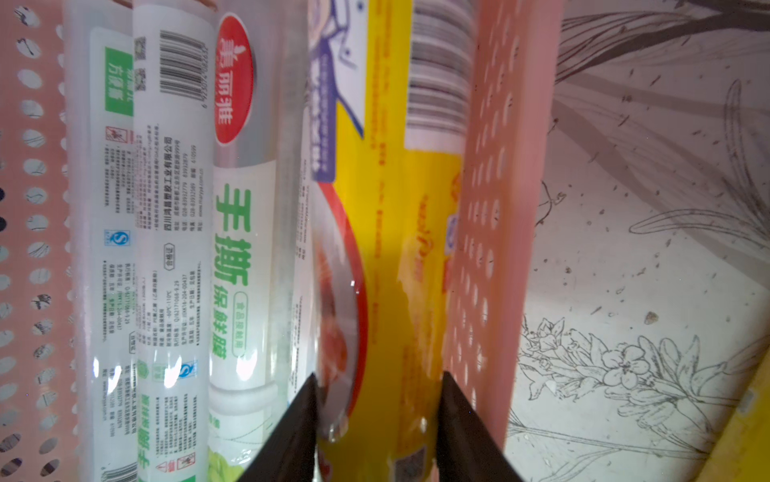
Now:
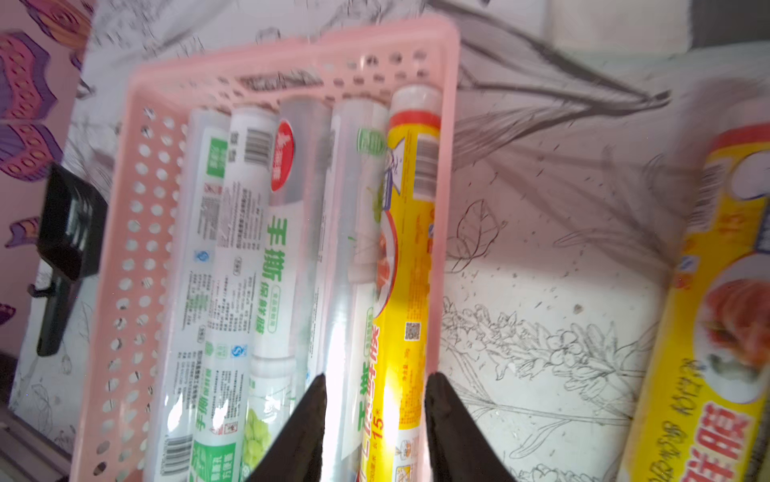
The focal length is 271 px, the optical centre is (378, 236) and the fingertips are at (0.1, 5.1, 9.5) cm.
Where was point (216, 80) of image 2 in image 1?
out of view
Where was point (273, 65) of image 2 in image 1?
out of view
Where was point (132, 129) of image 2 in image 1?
out of view
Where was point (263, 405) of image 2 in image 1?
[234, 449]
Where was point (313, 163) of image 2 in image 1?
[286, 97]
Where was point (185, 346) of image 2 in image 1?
[111, 360]
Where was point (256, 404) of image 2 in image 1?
[222, 447]
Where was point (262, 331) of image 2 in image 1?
[223, 354]
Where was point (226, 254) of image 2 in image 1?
[149, 238]
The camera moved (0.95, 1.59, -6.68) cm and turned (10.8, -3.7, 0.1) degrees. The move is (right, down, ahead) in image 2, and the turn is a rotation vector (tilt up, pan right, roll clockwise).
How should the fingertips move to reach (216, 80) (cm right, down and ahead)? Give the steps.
Match in image 1: out of view, so can't triangulate
Depth by eye ≈ 20.4 cm
Right of the camera ≈ -12.2 cm
Down from the camera ≈ -11.0 cm
From the fingertips = (right, down, depth) − fingertips = (-12.2, -11.0, 20.4) − (0.1, 5.1, 9.5) = (-12.3, -16.1, 10.9) cm
Between the fingers? no
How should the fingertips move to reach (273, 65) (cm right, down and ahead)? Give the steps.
Match in image 1: out of view, so can't triangulate
Depth by eye ≈ 18.5 cm
Right of the camera ≈ -7.2 cm
Down from the camera ≈ -10.9 cm
From the fingertips = (right, down, depth) − fingertips = (-7.2, -10.9, 18.5) − (0.1, 5.1, 9.5) = (-7.3, -16.0, 9.0) cm
Between the fingers? no
